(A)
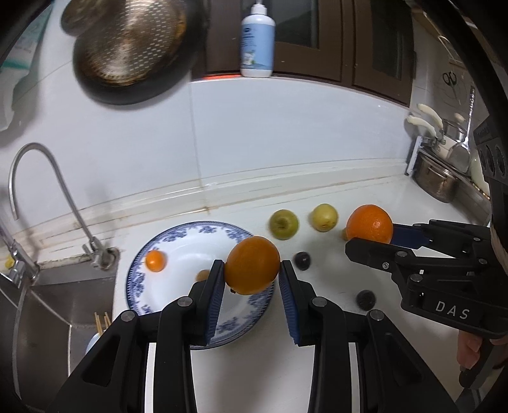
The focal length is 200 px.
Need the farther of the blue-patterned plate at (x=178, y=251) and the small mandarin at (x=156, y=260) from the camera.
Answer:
the blue-patterned plate
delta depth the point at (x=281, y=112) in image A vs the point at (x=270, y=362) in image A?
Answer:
around 6.1 inches
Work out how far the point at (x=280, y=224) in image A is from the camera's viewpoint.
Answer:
around 11.8 inches
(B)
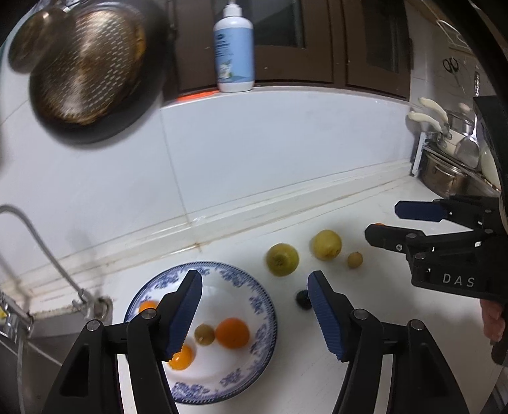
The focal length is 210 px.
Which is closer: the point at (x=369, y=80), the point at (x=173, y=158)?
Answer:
the point at (x=173, y=158)
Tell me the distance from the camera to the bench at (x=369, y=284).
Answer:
around 10.4 inches
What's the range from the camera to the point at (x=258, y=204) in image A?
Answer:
around 15.7 inches
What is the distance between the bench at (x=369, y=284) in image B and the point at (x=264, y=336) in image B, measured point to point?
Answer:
around 7.0 inches
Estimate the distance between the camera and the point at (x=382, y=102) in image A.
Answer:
around 14.3 inches
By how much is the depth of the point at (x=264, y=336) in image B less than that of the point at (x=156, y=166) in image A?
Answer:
4.1 inches
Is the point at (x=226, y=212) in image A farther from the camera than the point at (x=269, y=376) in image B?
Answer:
yes
